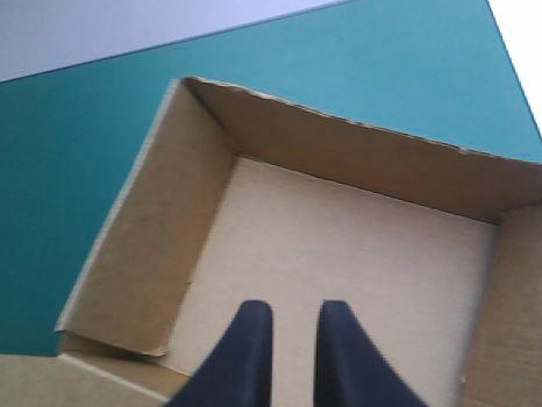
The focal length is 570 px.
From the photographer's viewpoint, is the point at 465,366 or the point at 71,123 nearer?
the point at 465,366

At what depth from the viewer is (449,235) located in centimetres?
40.7

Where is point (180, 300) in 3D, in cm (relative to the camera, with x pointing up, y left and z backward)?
(-7.2, 6.6, -42.9)

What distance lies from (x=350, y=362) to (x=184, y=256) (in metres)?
0.34

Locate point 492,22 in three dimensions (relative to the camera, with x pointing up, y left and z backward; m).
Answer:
(0.152, -0.186, -0.478)

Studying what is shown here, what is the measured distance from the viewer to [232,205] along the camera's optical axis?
0.45 metres

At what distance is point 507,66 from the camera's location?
1.511 ft

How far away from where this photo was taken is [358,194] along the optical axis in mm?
432

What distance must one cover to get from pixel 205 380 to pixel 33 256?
1.435 feet

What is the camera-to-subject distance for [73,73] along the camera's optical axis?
54.4 cm

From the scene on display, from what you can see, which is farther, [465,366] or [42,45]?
[42,45]

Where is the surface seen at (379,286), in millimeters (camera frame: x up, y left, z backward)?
(-59, -77, -405)

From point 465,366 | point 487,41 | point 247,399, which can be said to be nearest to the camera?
point 247,399

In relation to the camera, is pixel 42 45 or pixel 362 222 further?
pixel 42 45

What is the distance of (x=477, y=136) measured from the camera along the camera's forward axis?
0.44 metres

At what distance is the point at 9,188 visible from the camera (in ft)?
1.68

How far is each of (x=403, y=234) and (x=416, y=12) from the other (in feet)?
0.68

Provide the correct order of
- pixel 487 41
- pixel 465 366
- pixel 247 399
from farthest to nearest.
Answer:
pixel 487 41 → pixel 465 366 → pixel 247 399

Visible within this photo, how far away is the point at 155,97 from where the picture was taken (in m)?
0.52

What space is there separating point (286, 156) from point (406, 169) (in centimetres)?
9.6

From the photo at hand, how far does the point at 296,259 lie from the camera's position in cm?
42.5

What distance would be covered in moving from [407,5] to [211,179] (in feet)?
0.78

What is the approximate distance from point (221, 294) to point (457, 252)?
17.2cm
